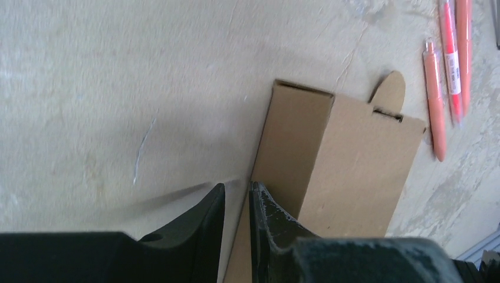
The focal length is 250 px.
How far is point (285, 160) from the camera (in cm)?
14.0
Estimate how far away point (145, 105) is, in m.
0.126
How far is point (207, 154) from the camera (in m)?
0.151
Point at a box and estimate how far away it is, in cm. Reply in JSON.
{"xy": [339, 144], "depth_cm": 12.5}
